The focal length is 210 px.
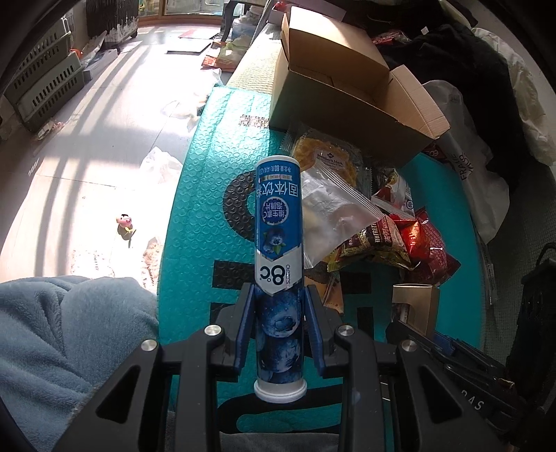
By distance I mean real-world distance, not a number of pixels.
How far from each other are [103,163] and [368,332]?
88.9cm

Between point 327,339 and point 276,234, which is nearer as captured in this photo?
point 327,339

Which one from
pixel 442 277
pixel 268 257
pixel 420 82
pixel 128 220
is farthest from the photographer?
pixel 128 220

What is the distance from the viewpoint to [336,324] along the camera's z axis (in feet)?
0.28

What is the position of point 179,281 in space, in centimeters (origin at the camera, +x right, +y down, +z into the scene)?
(-8.5, 4.0, 16.8)

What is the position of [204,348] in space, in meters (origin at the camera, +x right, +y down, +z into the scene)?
(-0.026, 0.041, 0.065)

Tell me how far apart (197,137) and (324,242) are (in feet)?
0.60

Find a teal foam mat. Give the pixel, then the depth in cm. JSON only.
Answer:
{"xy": [202, 209], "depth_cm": 19.2}

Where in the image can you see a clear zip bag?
[334,216]

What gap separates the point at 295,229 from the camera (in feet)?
0.37

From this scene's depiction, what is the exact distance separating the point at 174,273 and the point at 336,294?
0.15m

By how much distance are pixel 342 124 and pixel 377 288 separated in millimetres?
202

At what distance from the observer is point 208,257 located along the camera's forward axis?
179 mm

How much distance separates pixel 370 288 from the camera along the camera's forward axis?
22.0 centimetres

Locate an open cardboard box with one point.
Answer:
[334,87]

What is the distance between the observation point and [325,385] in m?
0.17

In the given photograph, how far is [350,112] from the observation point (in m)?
0.21

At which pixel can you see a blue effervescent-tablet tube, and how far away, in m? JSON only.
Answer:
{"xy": [278, 264], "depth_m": 0.108}

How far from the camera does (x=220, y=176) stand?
8.16 inches

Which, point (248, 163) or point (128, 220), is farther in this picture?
point (128, 220)

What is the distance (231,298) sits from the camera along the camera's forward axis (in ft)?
0.57
